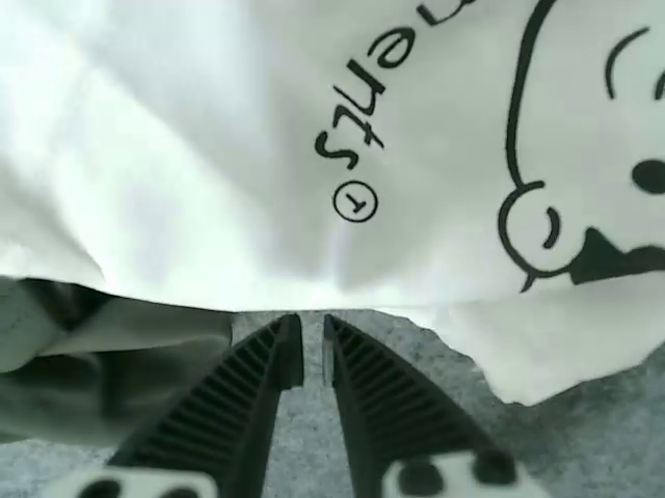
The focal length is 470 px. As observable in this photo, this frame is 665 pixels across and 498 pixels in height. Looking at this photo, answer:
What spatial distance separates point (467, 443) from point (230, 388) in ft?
0.157

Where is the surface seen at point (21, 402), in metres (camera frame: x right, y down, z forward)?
(-0.099, 0.048, 0.149)

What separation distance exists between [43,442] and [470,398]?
19.1cm

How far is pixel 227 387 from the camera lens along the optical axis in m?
0.099

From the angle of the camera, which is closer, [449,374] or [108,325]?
[108,325]

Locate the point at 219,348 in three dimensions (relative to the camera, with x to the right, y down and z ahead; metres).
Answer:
(-0.038, 0.033, 0.159)

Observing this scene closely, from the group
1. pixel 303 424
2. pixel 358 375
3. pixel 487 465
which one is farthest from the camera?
pixel 303 424

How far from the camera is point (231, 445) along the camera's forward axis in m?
0.085

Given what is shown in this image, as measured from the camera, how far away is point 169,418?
90 mm

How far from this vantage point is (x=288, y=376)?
11.5 cm

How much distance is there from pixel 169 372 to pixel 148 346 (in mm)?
17

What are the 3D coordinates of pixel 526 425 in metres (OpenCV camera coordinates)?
(0.090, 0.082, 0.219)

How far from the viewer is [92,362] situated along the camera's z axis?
154mm

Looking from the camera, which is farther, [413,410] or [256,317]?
[256,317]

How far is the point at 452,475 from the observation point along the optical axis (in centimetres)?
7.3

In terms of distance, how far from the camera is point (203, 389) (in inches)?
3.84

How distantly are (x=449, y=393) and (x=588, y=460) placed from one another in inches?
3.61

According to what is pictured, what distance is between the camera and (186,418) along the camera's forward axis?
0.295ft

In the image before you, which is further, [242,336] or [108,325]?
[242,336]

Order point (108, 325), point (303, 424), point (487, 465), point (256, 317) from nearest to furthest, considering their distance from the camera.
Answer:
point (487, 465), point (108, 325), point (256, 317), point (303, 424)

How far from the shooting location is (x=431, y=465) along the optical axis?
7.5 centimetres
